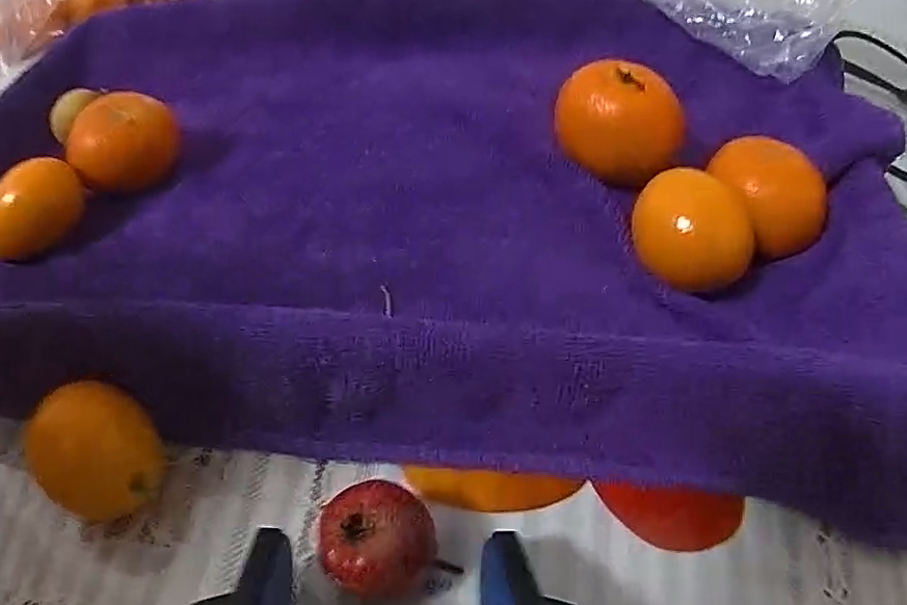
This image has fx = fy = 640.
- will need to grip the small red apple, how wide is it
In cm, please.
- 2.3 centimeters.
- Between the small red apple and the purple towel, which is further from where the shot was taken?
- The purple towel.
